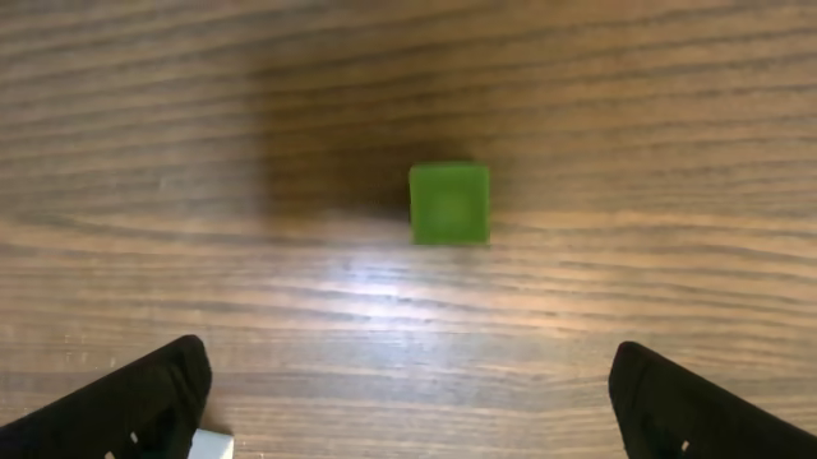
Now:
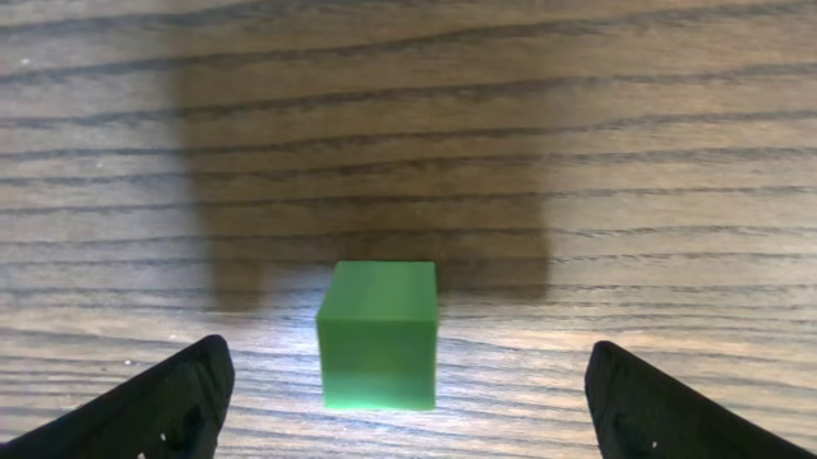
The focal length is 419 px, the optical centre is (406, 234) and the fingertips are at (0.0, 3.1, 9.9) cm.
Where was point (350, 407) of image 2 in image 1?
[430, 242]
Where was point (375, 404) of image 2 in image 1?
[448, 239]
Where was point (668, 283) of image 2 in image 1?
[644, 168]
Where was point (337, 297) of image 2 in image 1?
[418, 169]
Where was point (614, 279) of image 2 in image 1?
[604, 168]
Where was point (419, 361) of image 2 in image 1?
[475, 203]
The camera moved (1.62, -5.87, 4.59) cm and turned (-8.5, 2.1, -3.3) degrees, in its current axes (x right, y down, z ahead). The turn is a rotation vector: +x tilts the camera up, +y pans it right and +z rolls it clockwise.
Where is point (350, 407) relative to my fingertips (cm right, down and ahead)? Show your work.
In image 1: (430, 242)
Lens distortion: small
With the camera's turn undone = (430, 242) rotated by (8.5, -2.1, 3.3) degrees = (416, 181)
Disparity in y = 181 - 407 = -226 px
Pixels from centre = 181 - 234 = -53 px
Depth = (focal length * move down - pixels from centre * move ahead) / disparity = (419 * (-5.87) - (-53) * 4.59) / (-226) = (-2459.53 - (-243.27)) / (-226) = -2216.26 / (-226) = 9.8 cm
Right of the camera = (x - centre x) * depth / focal length = (350 - 406) * 9.8 / 419 = -1.3 cm
Down from the camera = (y - centre y) * depth / focal length = (407 - 234) * 9.8 / 419 = 4.0 cm
Offset = (right, down, depth) - fingertips = (-1.3, 4.0, 9.8) - (0.0, 3.1, 9.9) = (-1.3, 0.9, -0.1) cm
Between the fingers? yes
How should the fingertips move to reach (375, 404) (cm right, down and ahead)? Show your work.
In image 1: (448, 239)
Lens distortion: small
With the camera's turn undone = (448, 239) rotated by (8.5, -2.1, 3.3) degrees = (434, 179)
Disparity in y = 179 - 404 = -225 px
Pixels from centre = 179 - 234 = -55 px
Depth = (focal length * move down - pixels from centre * move ahead) / disparity = (419 * (-5.87) - (-55) * 4.59) / (-225) = (-2459.53 - (-252.45)) / (-225) = -2207.08 / (-225) = 9.8 cm
Right of the camera = (x - centre x) * depth / focal length = (375 - 406) * 9.8 / 419 = -0.7 cm
Down from the camera = (y - centre y) * depth / focal length = (404 - 234) * 9.8 / 419 = 4.0 cm
Offset = (right, down, depth) - fingertips = (-0.7, 4.0, 9.8) - (0.0, 3.1, 9.9) = (-0.7, 0.9, -0.1) cm
Between the fingers? yes
